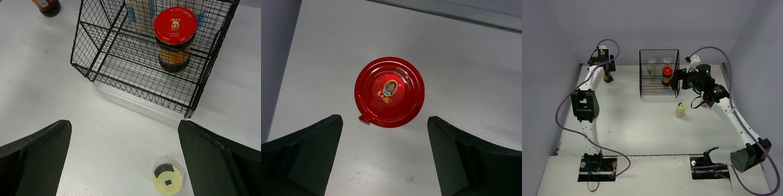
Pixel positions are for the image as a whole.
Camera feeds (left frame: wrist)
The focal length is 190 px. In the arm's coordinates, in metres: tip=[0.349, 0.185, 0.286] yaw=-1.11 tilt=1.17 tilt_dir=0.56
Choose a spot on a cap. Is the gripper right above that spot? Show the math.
Cap: pixel (167, 180)
Going straight down, the gripper lands at: (153, 145)
Gap right in the image ≈ 0.029 m
Gap up in the image ≈ -0.059 m
Image right, in the arm's axes = (cos(yaw), sin(yaw)) = (cos(-1.11), sin(-1.11)) = (0.445, -0.896)
Image up, in the arm's axes = (-sin(yaw), cos(yaw)) = (0.896, 0.445)
Move = gap right × image right + gap up × image up = 0.029 × (0.445, -0.896) + (-0.059) × (0.896, 0.445) = (-0.040, -0.052) m
New position = tip + move = (0.349, 0.185) + (-0.040, -0.052) = (0.309, 0.133) m
Length of the move = √((-0.040)² + (-0.052)²) = 0.066 m
Lined up (within 0.02 m)? 0.066 ≥ 0.02, so no
